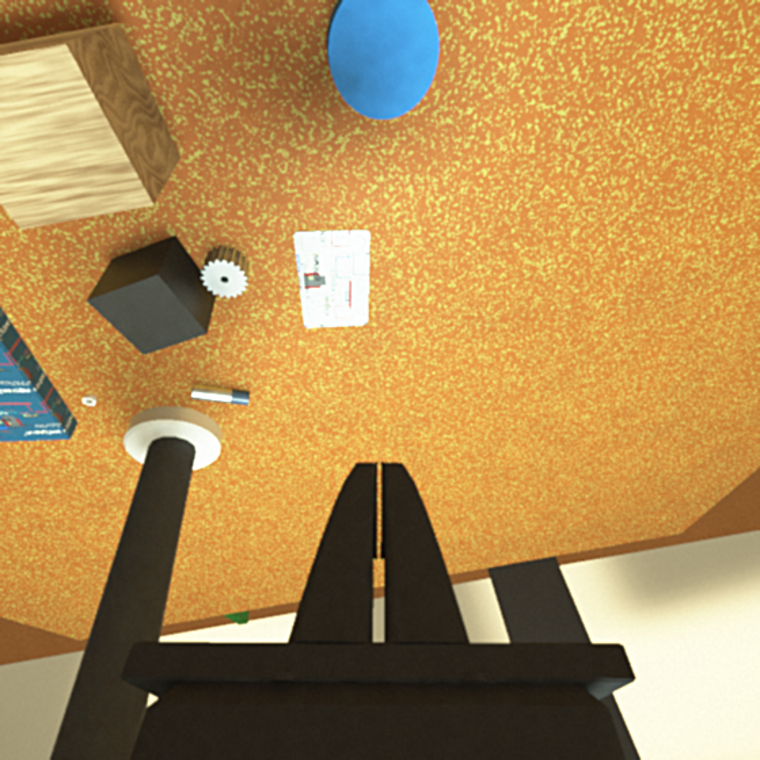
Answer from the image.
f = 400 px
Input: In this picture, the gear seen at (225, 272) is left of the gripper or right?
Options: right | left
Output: left
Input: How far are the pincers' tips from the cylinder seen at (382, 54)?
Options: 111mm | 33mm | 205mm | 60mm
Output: 205mm
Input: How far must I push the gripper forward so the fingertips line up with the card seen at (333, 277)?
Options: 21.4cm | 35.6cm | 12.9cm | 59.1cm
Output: 21.4cm
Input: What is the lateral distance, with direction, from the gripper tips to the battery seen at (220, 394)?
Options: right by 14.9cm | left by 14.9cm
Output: left by 14.9cm
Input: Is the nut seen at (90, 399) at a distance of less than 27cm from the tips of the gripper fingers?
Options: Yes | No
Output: No
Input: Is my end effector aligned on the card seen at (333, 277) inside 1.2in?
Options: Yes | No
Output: No
